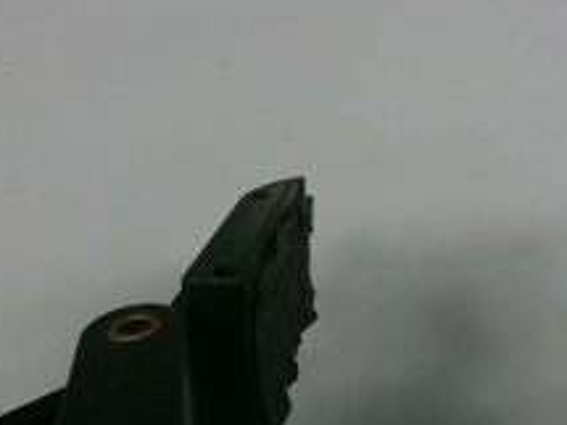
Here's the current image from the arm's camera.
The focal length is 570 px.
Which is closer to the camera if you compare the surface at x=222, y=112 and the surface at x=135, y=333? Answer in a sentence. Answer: Measured from the camera, the closer of the surface at x=222, y=112 and the surface at x=135, y=333 is the surface at x=135, y=333.
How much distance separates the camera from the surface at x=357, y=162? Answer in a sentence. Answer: The distance between the lens and the surface at x=357, y=162 is 16.4 centimetres.
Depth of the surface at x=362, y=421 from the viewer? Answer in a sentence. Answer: The photo places the surface at x=362, y=421 at a depth of 12.6 centimetres.
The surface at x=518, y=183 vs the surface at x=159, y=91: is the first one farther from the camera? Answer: Nope
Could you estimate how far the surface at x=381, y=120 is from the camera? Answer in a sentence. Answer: The photo places the surface at x=381, y=120 at a depth of 17.1 centimetres.
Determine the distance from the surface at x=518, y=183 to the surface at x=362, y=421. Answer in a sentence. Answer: The vector from the surface at x=518, y=183 to the surface at x=362, y=421 has a length of 7.6 centimetres.
